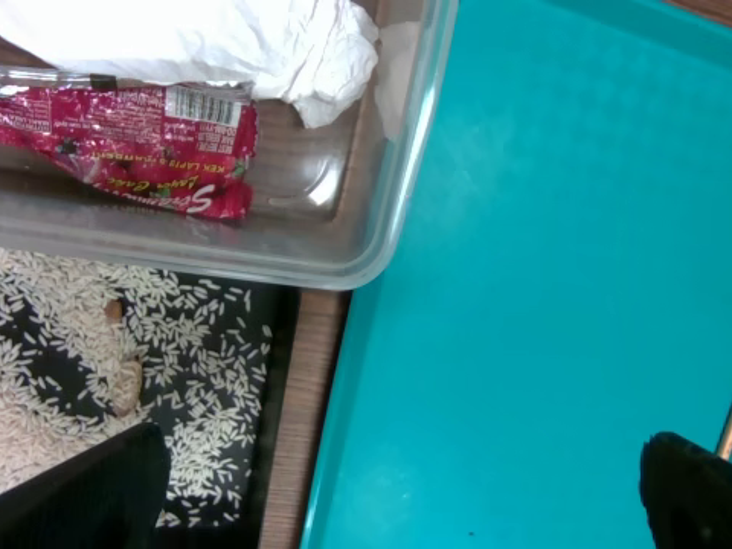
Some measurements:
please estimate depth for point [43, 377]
It's about 26.0 centimetres away.
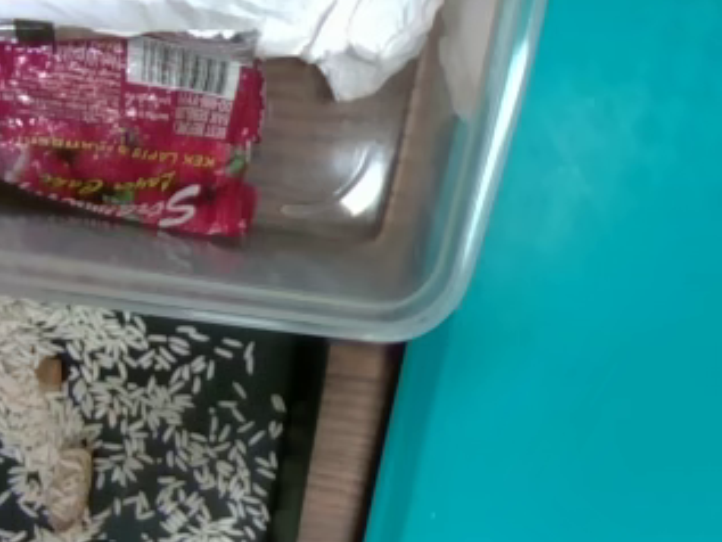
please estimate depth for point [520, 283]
It's about 27.3 centimetres away.
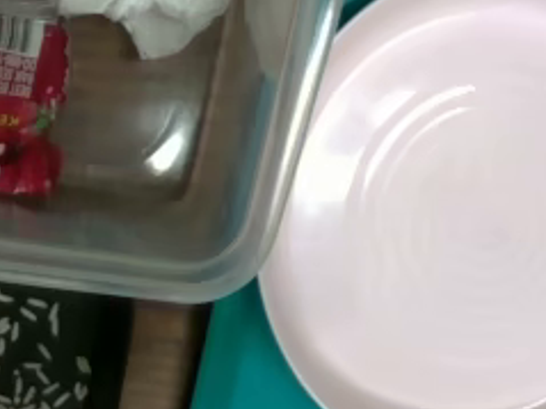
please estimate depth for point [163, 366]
It's about 26.8 centimetres away.
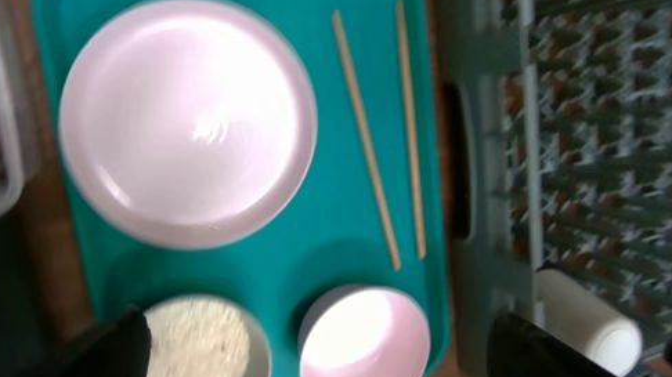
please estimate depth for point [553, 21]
It's about 44.2 centimetres away.
